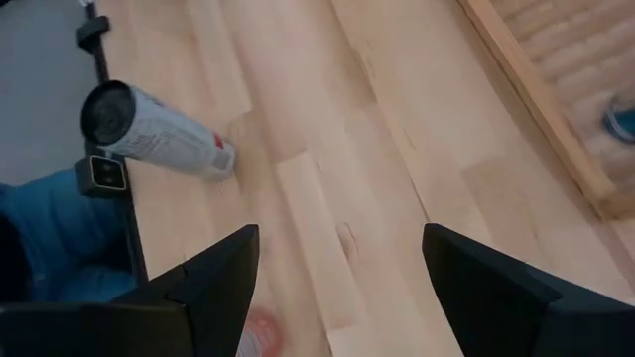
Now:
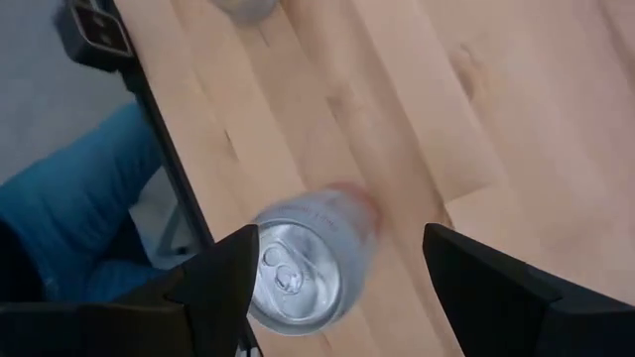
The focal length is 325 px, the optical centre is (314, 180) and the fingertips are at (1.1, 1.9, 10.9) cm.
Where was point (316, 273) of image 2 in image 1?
out of view
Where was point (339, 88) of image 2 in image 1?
[267, 240]
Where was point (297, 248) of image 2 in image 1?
out of view
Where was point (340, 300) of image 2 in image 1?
out of view
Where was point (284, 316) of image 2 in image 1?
out of view
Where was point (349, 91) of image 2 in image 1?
[273, 242]
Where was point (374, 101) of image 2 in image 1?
[288, 252]
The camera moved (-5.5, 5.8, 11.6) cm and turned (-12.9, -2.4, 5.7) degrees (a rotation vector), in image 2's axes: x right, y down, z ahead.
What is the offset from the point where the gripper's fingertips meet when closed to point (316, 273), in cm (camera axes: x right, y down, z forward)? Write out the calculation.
In image 1: out of view, so can't triangulate
Estimated depth ≈ 14.7 cm
Right of the camera = (x - centre x) · depth / focal length = (316 - 314) · 14.7 / 325 = 0.1 cm
Down from the camera = (y - centre y) · depth / focal length = (273 - 180) · 14.7 / 325 = 4.2 cm
From the fingertips = (right, down, depth) - fingertips = (0.1, 4.2, 14.7) - (1.1, 1.9, 10.9) = (-1.0, 2.3, 3.8) cm
Between the fingers? no
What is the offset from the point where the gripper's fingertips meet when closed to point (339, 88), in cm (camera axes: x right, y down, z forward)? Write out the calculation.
In image 1: (267, 240)
Lens distortion: small
Without the rotation = (267, 240) rotated by (12.9, 2.4, -5.7) degrees = (284, 170)
Parallax in y = 170 - 88 = 82 px
Pixels from centre = 170 - 180 = -10 px
Depth = (focal length · move down - pixels from centre · move ahead) / parallax = (325 · 5.8 - (-10) · 11.6) / 82 = (1885 - (-116)) / 82 = 2001 / 82 = 24.4 cm
Right of the camera = (x - centre x) · depth / focal length = (339 - 314) · 24.4 / 325 = 1.9 cm
Down from the camera = (y - centre y) · depth / focal length = (88 - 180) · 24.4 / 325 = -6.9 cm
From the fingertips = (right, down, depth) - fingertips = (1.9, -6.9, 24.4) - (1.1, 1.9, 10.9) = (0.8, -8.8, 13.5) cm
Between the fingers? no
